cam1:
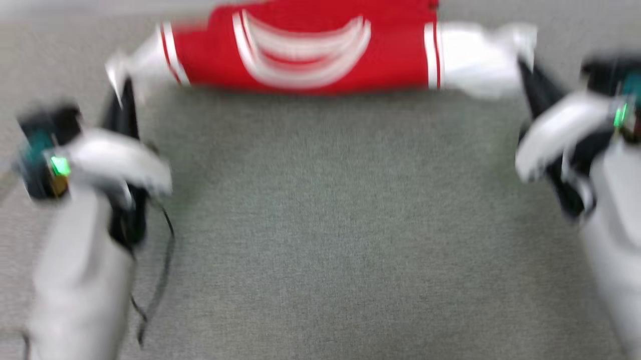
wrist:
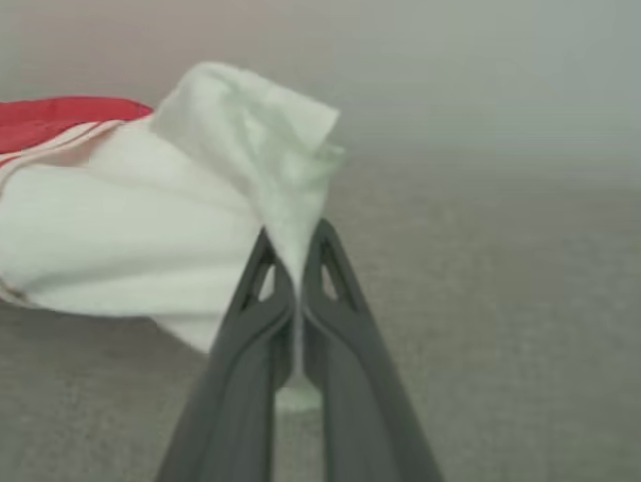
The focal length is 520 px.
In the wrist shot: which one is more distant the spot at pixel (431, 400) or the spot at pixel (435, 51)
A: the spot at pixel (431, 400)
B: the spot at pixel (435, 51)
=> B
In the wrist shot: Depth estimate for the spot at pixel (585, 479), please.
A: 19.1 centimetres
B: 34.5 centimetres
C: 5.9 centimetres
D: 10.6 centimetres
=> A
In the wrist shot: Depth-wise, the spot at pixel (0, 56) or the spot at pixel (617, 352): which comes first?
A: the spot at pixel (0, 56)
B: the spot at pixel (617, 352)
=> B
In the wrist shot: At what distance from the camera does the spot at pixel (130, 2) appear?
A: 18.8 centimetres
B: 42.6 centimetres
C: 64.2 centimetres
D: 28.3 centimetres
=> B
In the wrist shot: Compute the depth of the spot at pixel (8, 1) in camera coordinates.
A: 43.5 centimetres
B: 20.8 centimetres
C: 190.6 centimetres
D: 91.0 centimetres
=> A
